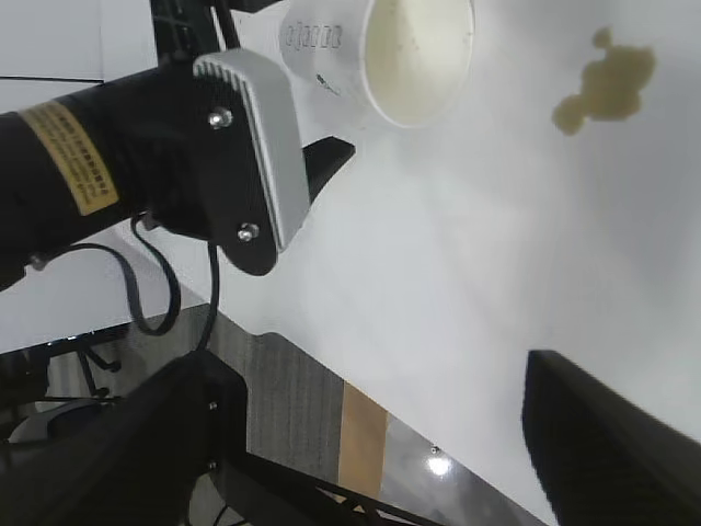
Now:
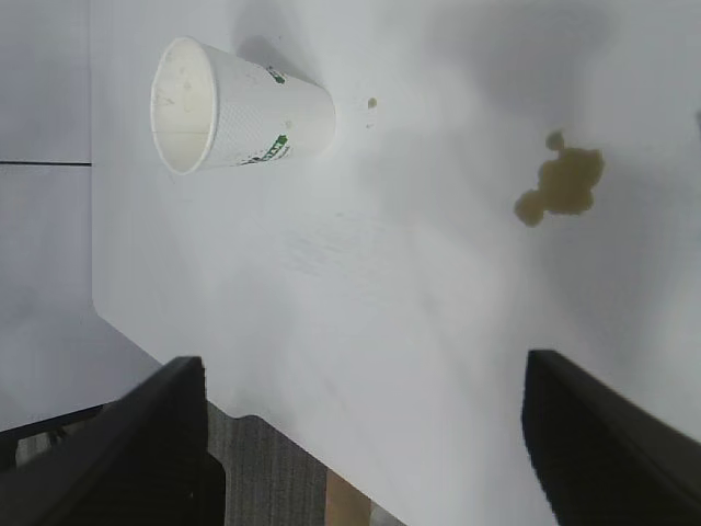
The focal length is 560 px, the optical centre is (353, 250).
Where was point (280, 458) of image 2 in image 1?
[299, 378]
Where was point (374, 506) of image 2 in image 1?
[389, 420]
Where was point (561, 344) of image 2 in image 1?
[593, 260]
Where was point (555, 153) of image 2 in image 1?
[602, 52]
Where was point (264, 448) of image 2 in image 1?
[283, 369]
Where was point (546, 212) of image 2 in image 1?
[586, 118]
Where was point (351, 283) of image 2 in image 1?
[372, 199]
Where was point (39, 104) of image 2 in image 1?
out of view
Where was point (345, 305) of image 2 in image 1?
[366, 221]
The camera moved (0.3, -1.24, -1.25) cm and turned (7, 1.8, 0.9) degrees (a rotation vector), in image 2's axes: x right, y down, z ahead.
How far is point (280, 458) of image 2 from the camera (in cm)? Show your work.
Same point in image 1: (299, 378)
Lens distortion: small
Without the rotation = (299, 378) rotated by (-7, -1.8, -0.9) degrees = (281, 454)
Shift in y = 454 - 458 = -4 px, too small to triangulate
Depth ≈ 173.5 cm
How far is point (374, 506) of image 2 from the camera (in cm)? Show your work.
Same point in image 1: (389, 420)
Lens distortion: small
Without the rotation = (389, 420) rotated by (-7, -1.8, -0.9) degrees = (376, 497)
Shift in y = 497 - 506 = -9 px, too small to triangulate
Depth ≈ 42.0 cm
